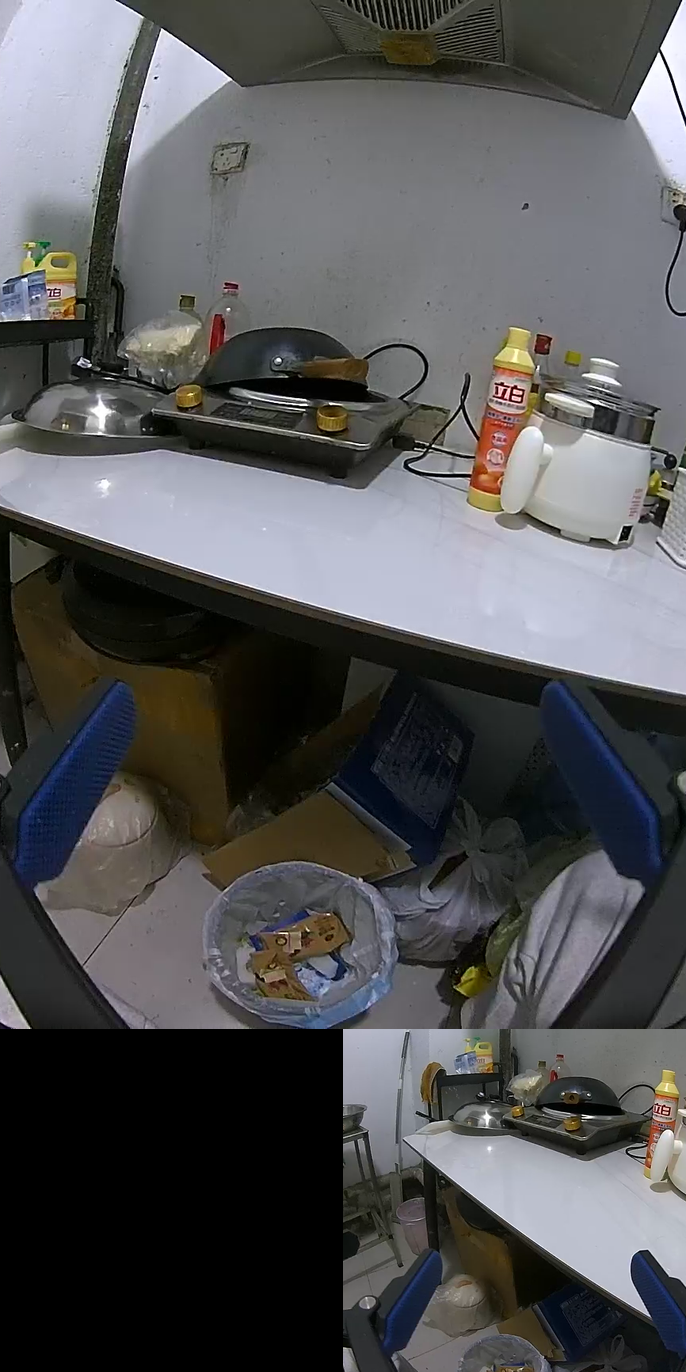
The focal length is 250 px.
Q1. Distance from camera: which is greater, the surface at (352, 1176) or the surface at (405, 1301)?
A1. The surface at (352, 1176)

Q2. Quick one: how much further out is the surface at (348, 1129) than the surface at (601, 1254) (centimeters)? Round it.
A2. 61 centimetres

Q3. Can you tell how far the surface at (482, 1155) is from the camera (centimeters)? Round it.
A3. 62 centimetres

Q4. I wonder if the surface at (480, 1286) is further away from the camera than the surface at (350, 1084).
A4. No

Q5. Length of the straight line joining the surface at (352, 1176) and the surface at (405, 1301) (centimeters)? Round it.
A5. 173 centimetres

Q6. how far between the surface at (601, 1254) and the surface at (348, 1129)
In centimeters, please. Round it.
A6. 113 centimetres

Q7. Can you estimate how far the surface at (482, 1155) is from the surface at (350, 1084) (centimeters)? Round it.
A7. 128 centimetres

